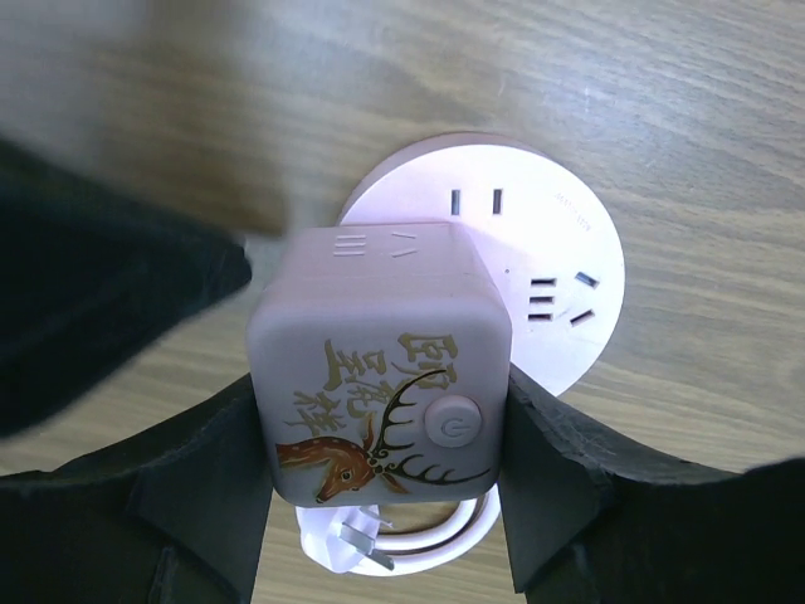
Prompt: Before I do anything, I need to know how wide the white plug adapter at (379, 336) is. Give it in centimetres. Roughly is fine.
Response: Something like 5 cm.

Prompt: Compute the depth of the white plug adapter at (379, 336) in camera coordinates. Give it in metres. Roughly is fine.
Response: Maybe 0.10 m.

